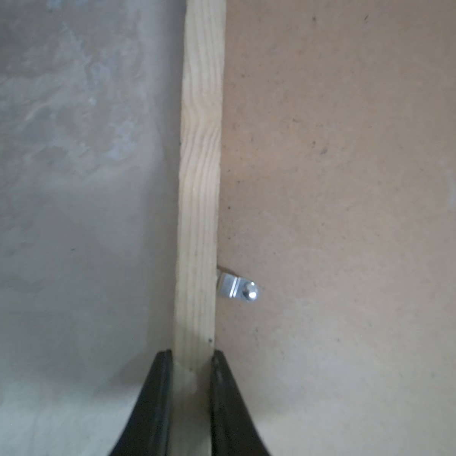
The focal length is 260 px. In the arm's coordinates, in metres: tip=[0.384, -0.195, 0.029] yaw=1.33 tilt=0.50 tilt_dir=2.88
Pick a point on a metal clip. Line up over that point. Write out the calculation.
Metal clip: at (237, 290)
Spot straight below the gripper: (189, 368)
Offset right in the picture ≈ 0.020 m
Offset up in the picture ≈ 0.024 m
Picture right, in the arm's axes = (cos(yaw), sin(yaw)) = (cos(1.33), sin(1.33)) = (0.238, 0.971)
Picture up, in the arm's axes = (-sin(yaw), cos(yaw)) = (-0.971, 0.238)
Move = offset right × picture right + offset up × picture up = 0.020 × (0.238, 0.971) + 0.024 × (-0.971, 0.238) = (-0.019, 0.025) m
Target = tip + move = (0.384, -0.195) + (-0.019, 0.025) = (0.365, -0.170) m
Length of the move = √((-0.019)² + 0.025²) = 0.031 m
Lined up before the move (within 0.02 m)? 0.031 ≥ 0.02, so no
